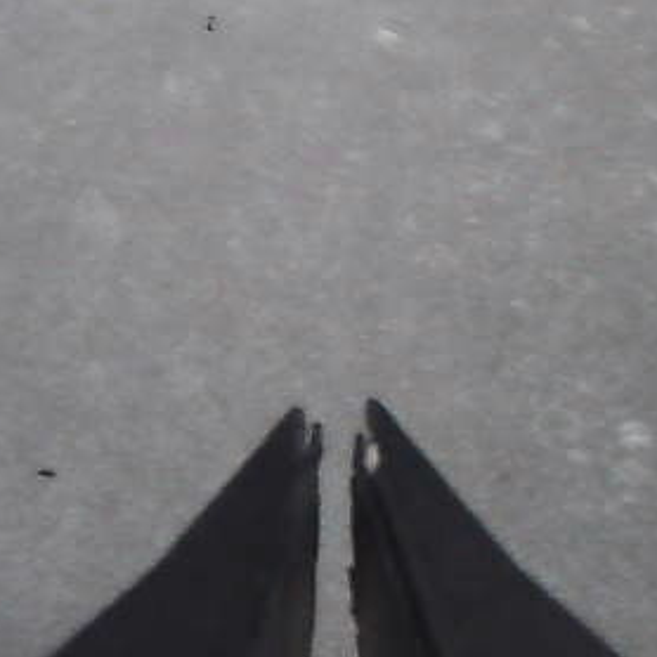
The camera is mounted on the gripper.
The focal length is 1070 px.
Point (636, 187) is 0.0 centimeters above the table.
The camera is 20.5 centimeters above the table.
